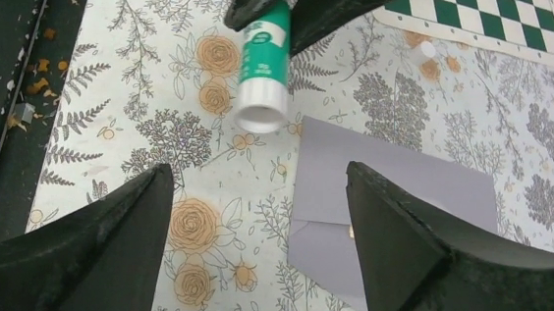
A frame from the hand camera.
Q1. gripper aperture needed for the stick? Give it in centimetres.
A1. 1.9

